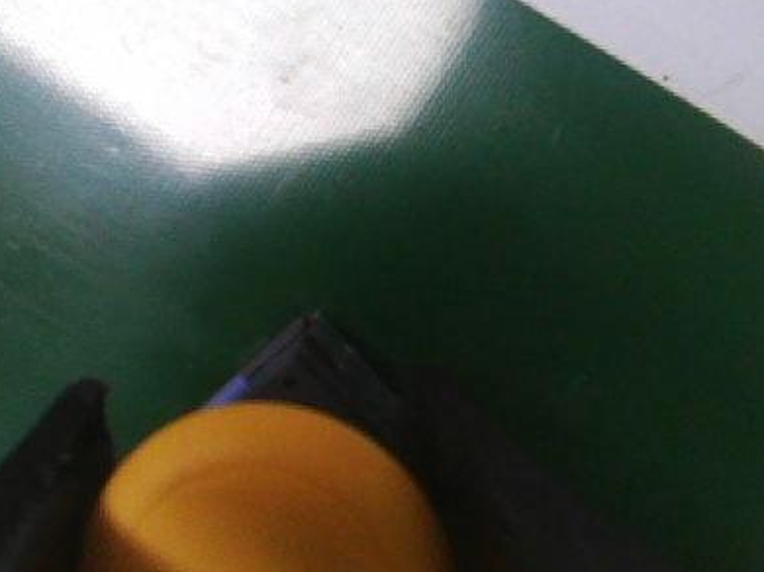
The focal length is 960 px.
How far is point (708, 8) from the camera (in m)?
0.232
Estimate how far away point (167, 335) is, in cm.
16.6
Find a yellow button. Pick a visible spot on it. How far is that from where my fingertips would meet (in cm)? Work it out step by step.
Where the fingertips would meet: pixel (273, 453), depth ≈ 11.7 cm
Yellow button: pixel (265, 545), depth ≈ 8.9 cm
Forward = object depth − fingertip depth = 8.9 − 11.7 = -2.8 cm
Right of the fingertips ≈ -0.1 cm
Down from the fingertips ≈ 0.1 cm
Straight-line distance = √(forward² + right² + down²) = √((-2.8)² + (-0.1)² + 0.1²) = 2.8 cm
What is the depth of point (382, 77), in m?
0.164
